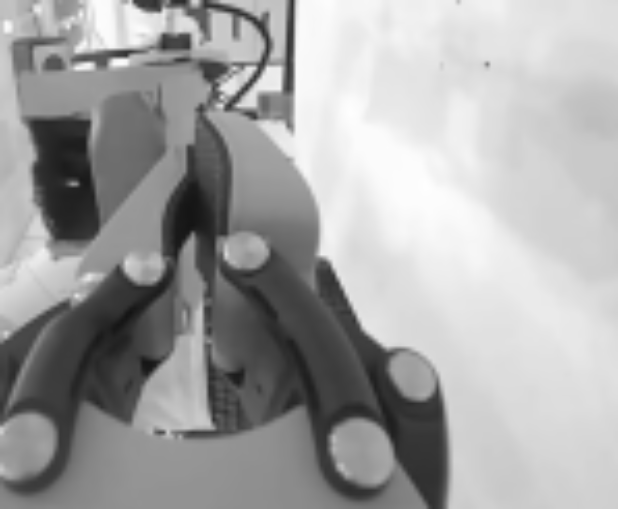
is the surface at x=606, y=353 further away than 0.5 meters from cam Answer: No
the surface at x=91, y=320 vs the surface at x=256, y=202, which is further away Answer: The surface at x=256, y=202
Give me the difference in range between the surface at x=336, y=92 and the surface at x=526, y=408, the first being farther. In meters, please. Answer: 0.212 meters
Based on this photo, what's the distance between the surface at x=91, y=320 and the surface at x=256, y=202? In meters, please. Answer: 0.041 meters
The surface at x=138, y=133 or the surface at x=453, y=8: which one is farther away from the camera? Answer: The surface at x=453, y=8
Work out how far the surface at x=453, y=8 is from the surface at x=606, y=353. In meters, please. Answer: 0.211 meters
